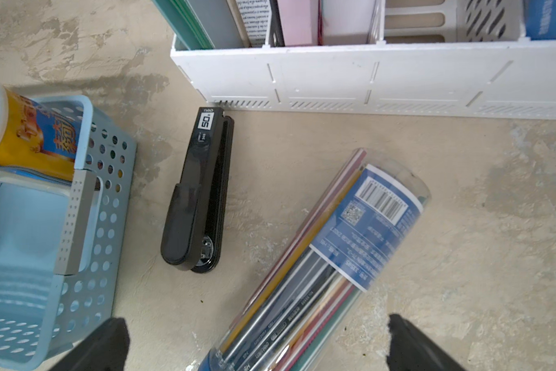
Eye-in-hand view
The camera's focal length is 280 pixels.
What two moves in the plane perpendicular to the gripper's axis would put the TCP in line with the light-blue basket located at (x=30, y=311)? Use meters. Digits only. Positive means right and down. -0.25, 0.17
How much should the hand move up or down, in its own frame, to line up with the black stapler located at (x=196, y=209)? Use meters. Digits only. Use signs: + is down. 0.04
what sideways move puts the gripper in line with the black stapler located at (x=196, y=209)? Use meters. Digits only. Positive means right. -0.05
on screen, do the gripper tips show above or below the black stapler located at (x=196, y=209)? Below
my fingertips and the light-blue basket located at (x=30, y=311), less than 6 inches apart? Nope
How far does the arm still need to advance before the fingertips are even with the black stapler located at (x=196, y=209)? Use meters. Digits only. 0.14
